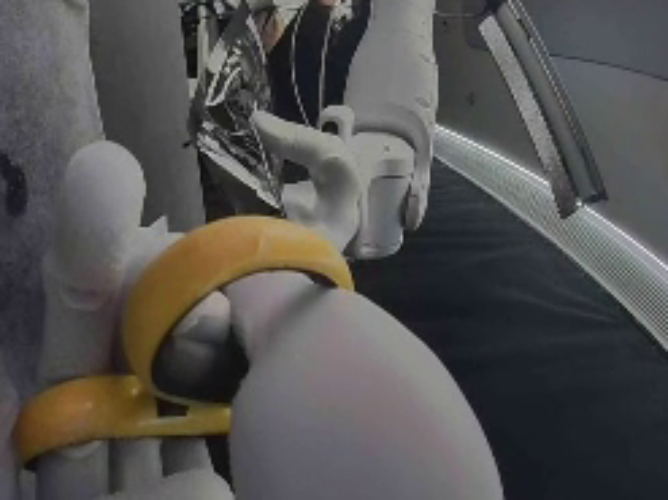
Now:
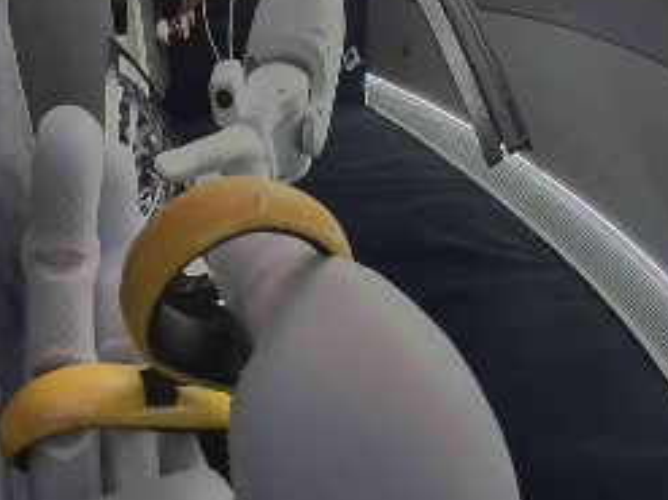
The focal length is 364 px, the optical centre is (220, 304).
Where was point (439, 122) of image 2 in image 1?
[506, 174]
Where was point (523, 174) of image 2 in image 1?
[593, 228]
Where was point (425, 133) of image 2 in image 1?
[492, 185]
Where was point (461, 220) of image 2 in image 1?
[528, 276]
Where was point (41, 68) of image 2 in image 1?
[118, 98]
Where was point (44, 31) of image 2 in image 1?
[122, 62]
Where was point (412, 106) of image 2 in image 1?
[480, 158]
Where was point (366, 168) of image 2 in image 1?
[432, 221]
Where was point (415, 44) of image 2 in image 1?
[483, 93]
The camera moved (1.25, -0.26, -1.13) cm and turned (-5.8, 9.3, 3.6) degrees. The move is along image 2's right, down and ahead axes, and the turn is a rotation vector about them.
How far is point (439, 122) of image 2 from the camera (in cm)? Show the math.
Match in image 1: (506, 174)
Lens distortion: too large to triangulate
Depth by eye ≈ 204.0 cm
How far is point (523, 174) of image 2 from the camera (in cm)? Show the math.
Match in image 1: (593, 228)
Lens distortion: too large to triangulate
Depth by eye ≈ 146.8 cm
